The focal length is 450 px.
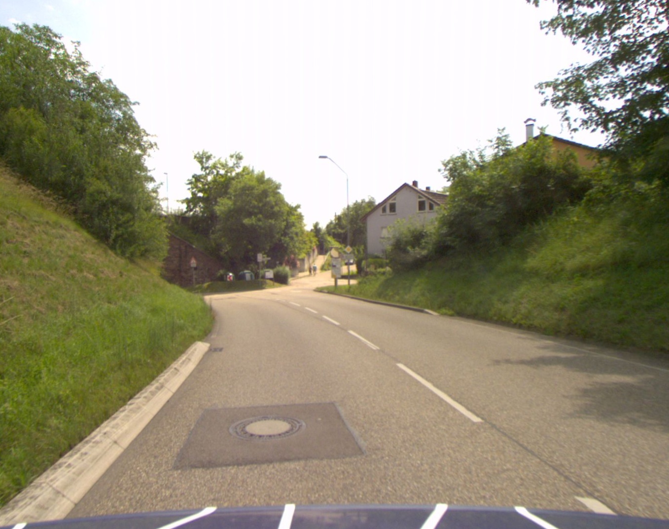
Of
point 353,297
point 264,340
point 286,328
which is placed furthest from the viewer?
point 353,297

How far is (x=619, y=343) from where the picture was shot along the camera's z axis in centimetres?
914

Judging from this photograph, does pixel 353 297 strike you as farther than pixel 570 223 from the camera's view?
Yes

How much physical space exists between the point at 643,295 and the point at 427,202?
150 ft

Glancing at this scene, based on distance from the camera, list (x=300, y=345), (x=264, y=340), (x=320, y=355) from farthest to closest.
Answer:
(x=264, y=340) → (x=300, y=345) → (x=320, y=355)

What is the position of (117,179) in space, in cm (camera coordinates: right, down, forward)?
(-915, -352, 1797)

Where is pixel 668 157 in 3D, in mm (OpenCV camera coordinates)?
(6498, -2083, 9685)

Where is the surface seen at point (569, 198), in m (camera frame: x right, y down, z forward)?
(8.12, -2.30, 16.87)

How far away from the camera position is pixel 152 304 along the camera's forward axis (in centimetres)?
1170

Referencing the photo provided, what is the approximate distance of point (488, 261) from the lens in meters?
17.8

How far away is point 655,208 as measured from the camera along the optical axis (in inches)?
498

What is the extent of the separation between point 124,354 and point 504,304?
36.1ft

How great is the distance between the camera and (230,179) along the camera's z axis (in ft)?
172

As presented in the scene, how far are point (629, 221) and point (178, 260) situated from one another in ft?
152

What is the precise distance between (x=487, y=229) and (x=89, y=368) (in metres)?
15.6

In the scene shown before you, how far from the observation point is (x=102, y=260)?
45.3ft

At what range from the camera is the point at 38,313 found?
6.56 meters

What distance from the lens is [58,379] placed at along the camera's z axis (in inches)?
193

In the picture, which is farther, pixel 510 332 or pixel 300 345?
pixel 510 332

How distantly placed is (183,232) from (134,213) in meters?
35.4

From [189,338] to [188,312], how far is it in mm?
3554

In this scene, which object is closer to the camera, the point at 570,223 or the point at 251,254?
the point at 570,223

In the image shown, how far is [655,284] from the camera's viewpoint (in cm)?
978
